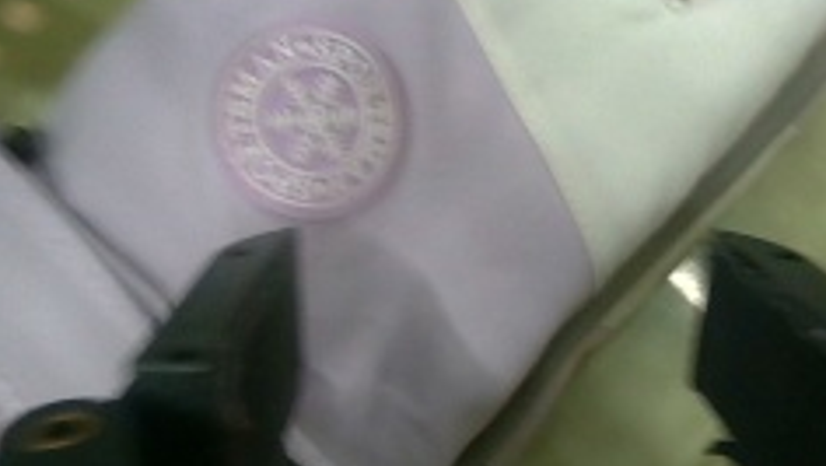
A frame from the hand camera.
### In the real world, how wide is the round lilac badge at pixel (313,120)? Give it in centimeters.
Best guess: 2.4 cm.

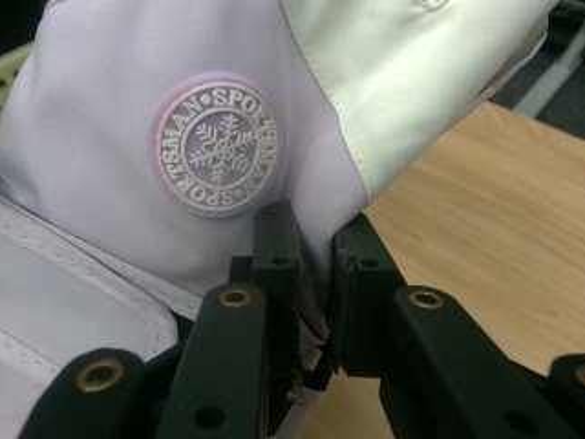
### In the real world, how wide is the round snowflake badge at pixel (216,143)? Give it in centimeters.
Best guess: 2.9 cm.

